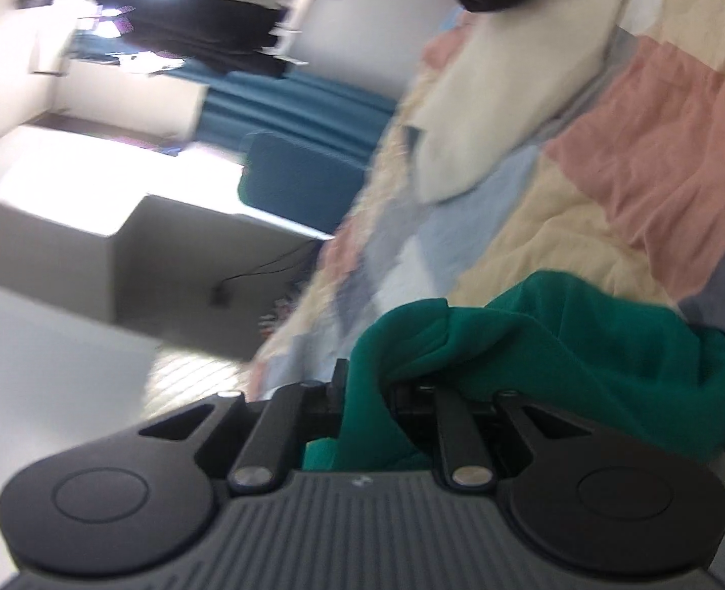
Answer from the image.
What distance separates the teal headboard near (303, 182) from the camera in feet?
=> Close to 5.2 feet.
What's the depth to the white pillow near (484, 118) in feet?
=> Depth: 1.4 feet.
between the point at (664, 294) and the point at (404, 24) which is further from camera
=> The more distant is the point at (404, 24).
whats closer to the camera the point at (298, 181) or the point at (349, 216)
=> The point at (349, 216) is the nearer one.
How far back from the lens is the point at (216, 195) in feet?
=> Around 5.6 feet.
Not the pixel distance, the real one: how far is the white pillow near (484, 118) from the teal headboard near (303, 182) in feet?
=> About 4.1 feet apart.
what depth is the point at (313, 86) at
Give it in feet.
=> Maybe 6.8 feet.
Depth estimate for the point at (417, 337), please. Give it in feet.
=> I'd say 0.4 feet.
